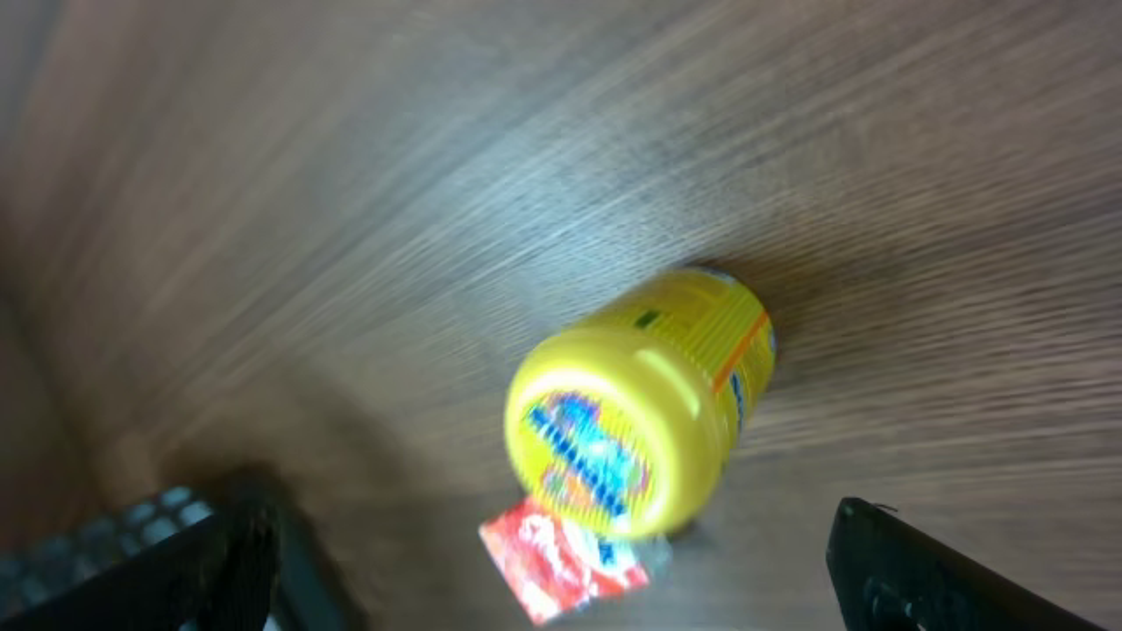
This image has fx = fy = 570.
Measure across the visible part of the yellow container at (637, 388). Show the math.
Real size ≈ 5.3 cm
Edges: (542, 344), (734, 440)
Size in the image = √((734 − 542)² + (440 − 344)²) = 215 px
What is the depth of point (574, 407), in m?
0.135
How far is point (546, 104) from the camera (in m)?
0.221
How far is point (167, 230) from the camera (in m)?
0.395
